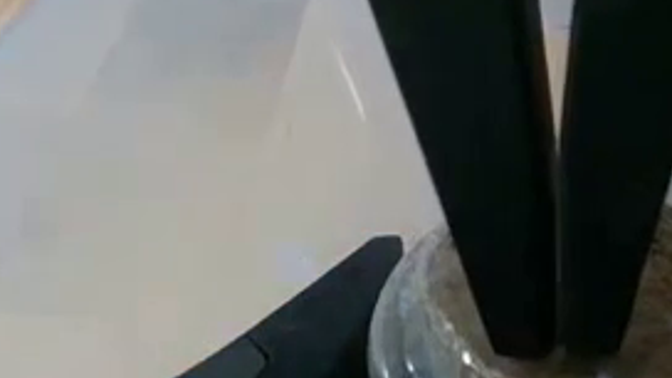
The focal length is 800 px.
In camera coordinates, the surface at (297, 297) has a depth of 8.7cm.
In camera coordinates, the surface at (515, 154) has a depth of 6.1cm.
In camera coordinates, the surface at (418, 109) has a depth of 6.0cm.
